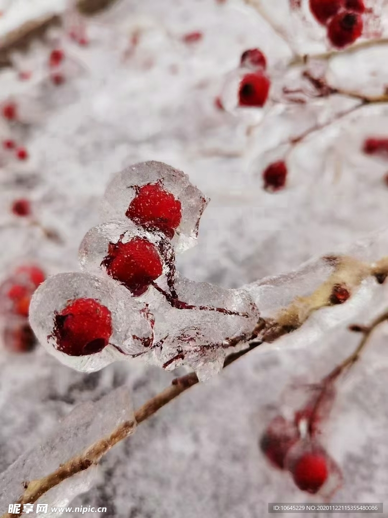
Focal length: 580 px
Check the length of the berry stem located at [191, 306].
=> 0.016 metres
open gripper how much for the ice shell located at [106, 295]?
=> 0.018 metres
